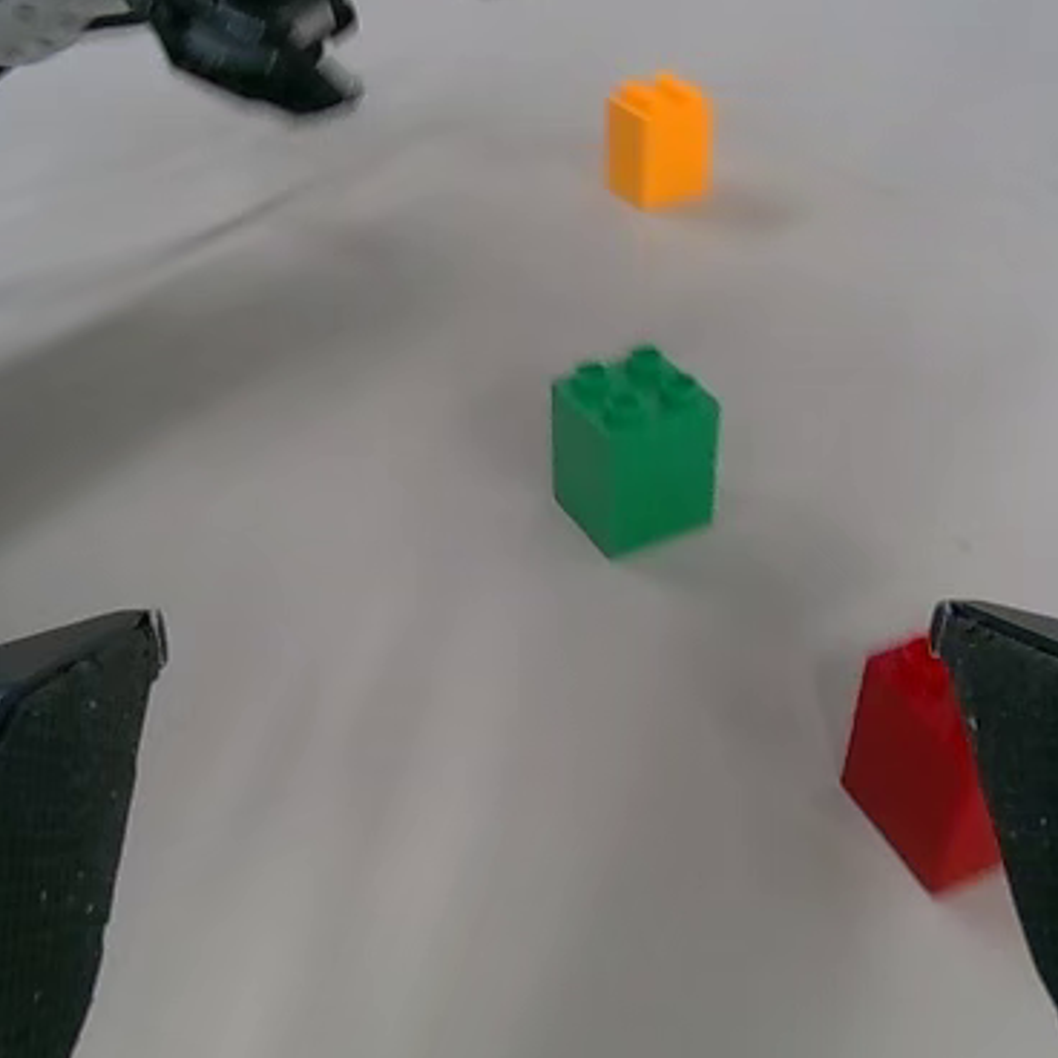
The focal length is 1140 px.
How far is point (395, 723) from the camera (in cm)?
25.6
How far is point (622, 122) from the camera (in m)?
0.447
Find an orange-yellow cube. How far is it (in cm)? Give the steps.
Position in the image: (662, 133)
Edge pixels: (659, 76), (659, 208)
Size in pixels = 208 - 76 = 132 px
True size ≈ 5.1 cm
Distance = focal length × true size / size in pixels = 1140 × 5.1 / 132 = 44.0 cm
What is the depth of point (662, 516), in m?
0.290
